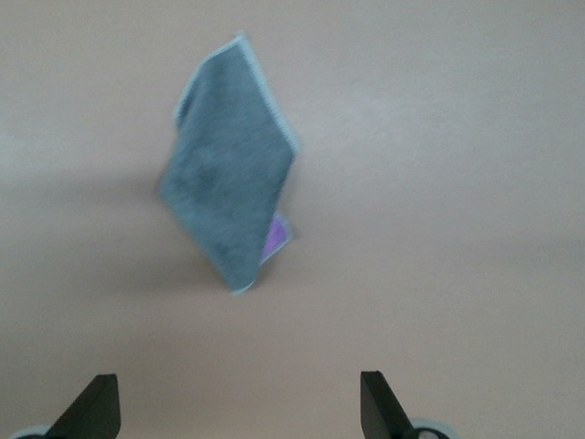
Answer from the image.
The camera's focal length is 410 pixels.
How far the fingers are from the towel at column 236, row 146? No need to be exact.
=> Approximately 30 cm
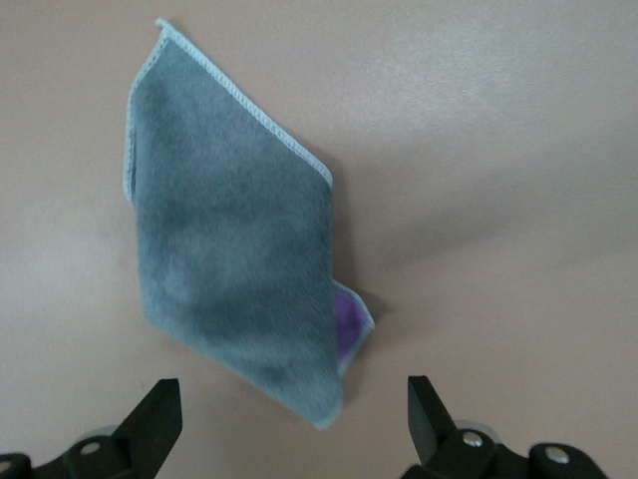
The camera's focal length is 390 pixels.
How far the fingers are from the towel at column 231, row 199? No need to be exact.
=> Approximately 13 cm
